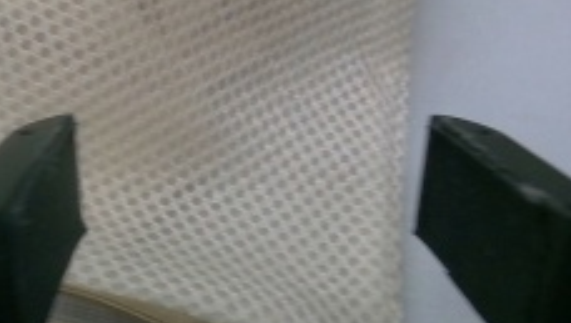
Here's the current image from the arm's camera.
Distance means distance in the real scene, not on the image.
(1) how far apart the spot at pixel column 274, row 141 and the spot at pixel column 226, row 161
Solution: It comes to 1.6 centimeters.
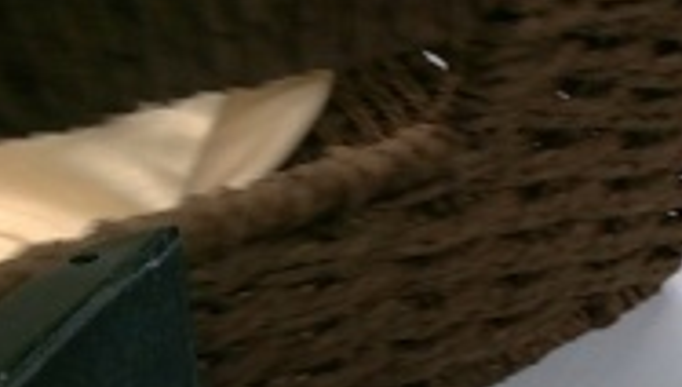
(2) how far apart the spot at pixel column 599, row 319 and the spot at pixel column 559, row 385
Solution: It comes to 2.2 centimeters.
